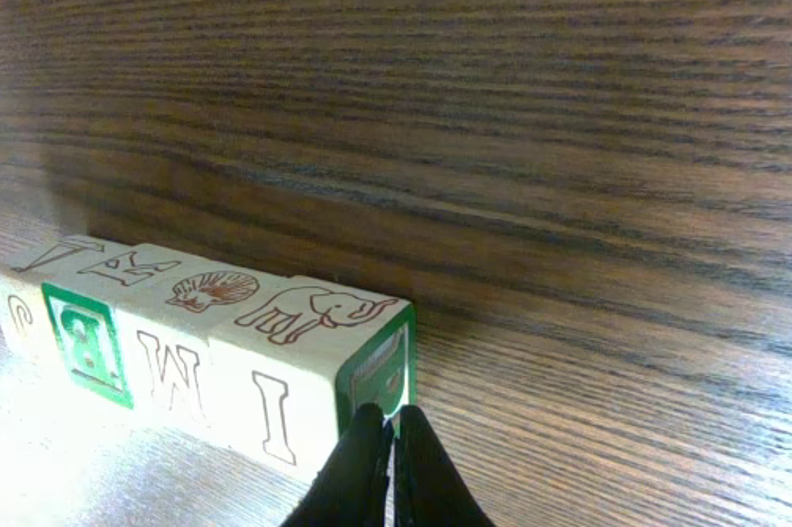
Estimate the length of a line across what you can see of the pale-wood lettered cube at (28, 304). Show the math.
Actual size ~ 3.4 cm
Edges: (7, 344), (66, 237)
Size in the image = sqrt((66 - 7)**2 + (344 - 237)**2) = 122 px
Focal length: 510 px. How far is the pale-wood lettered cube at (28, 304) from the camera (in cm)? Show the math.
Depth = focal length * actual size / size in the image = 510 * 3.4 / 122 = 14.2 cm
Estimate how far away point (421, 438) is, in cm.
7.7
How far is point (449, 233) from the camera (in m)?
0.100
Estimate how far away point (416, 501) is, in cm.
6.1
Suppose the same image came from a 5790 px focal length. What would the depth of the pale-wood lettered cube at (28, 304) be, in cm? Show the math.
Depth = focal length * actual size / size in the image = 5790 * 3.4 / 122 = 161.4 cm
